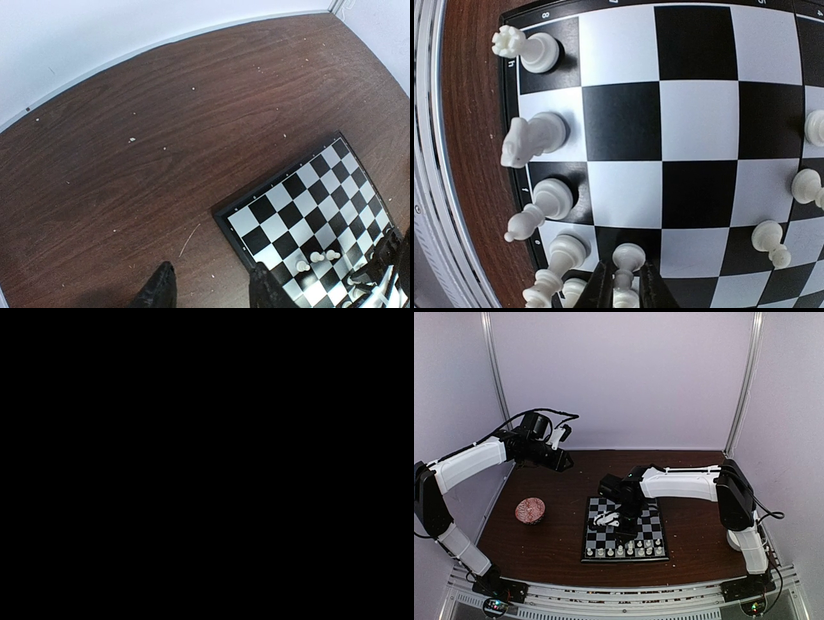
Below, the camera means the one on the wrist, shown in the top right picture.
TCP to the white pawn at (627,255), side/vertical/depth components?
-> 0.0 in to the right, then 0.3 in up, then 0.1 in forward
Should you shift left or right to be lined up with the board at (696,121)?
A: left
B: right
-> B
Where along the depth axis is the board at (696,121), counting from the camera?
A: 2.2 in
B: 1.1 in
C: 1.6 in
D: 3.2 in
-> D
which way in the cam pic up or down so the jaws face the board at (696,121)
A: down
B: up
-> B
